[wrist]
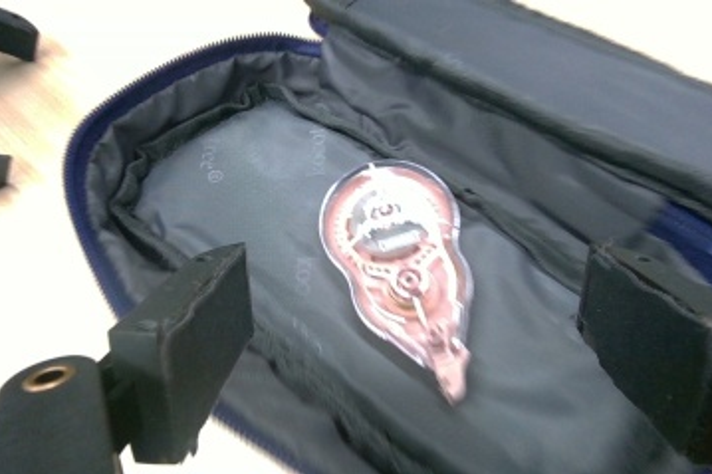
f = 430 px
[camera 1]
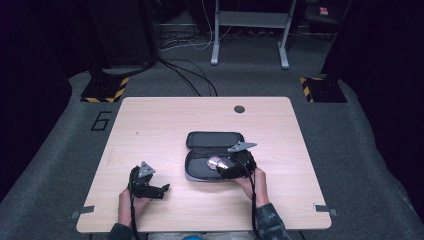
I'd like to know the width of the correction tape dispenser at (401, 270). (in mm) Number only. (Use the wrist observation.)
45

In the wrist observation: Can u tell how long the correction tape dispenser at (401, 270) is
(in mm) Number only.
93

